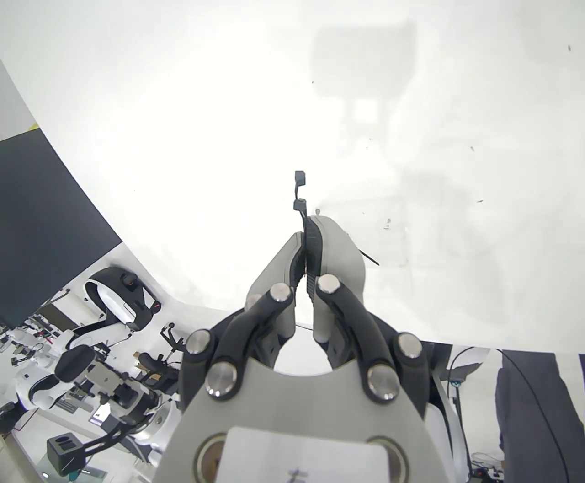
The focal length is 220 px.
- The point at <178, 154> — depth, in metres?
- The point at <178, 154> sits about 0.248 m away.
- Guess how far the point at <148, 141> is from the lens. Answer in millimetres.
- The point at <148, 141> sits about 249 mm away.
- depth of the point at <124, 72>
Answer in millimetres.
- Roughly 206 mm.
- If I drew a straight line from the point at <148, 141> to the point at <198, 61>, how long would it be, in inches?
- Approximately 4.8 in.
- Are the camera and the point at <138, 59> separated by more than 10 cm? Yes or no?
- Yes
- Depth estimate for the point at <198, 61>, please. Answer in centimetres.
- Its depth is about 18.0 cm.
